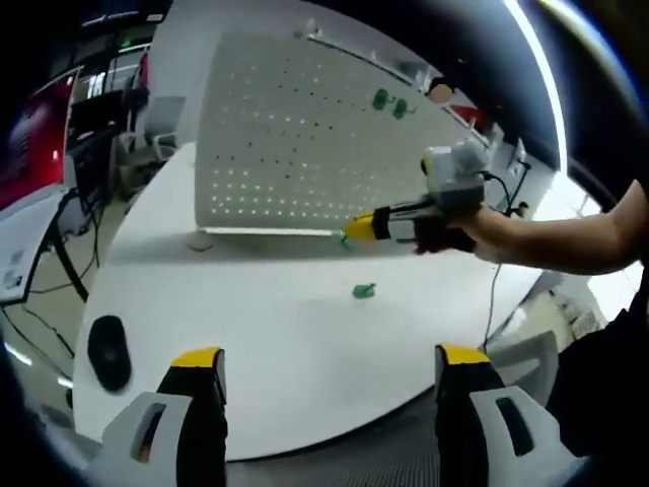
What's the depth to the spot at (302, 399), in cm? 20.7 centimetres, roughly.
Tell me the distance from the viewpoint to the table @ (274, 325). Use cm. Maybe 27.9 centimetres.
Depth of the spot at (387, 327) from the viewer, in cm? I'd say 33.3 centimetres.
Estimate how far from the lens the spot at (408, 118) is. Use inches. Looks like 14.4 inches.
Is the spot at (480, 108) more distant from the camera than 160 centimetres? Yep.
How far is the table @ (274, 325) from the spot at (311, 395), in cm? It's about 11.0 centimetres.
